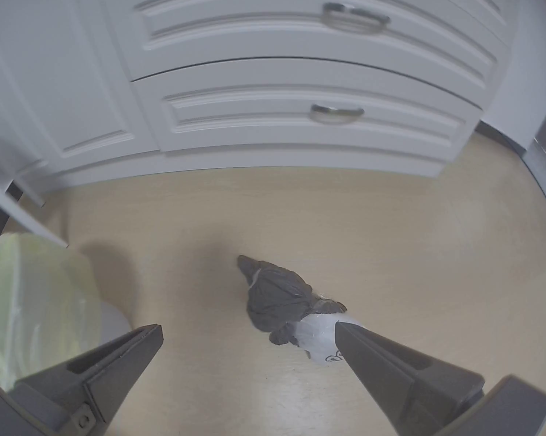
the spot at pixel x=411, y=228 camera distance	406mm
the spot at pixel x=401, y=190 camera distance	473mm
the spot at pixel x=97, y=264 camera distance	315mm
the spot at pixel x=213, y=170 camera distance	485mm
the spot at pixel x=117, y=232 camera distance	367mm
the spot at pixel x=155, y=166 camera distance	456mm
